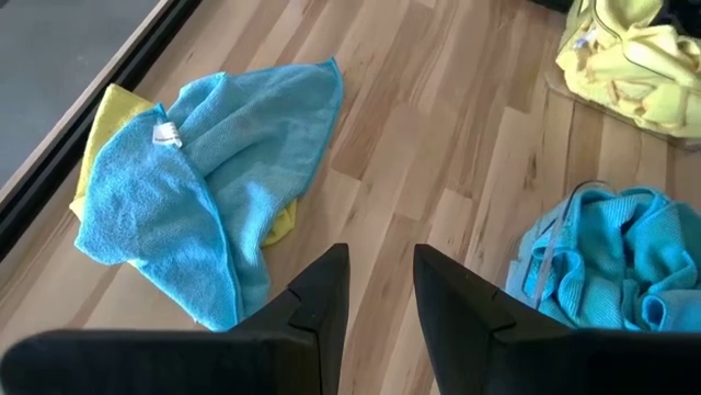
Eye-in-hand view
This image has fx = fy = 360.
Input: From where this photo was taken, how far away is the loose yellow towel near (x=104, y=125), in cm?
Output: 34.6 cm
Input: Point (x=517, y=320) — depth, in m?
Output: 0.062 m
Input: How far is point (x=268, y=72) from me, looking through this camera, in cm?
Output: 41.3 cm
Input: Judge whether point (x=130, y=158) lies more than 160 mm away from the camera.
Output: yep
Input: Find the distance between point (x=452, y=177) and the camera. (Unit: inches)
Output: 16.0 in
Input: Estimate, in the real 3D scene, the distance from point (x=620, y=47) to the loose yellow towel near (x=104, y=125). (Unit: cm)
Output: 56.7 cm
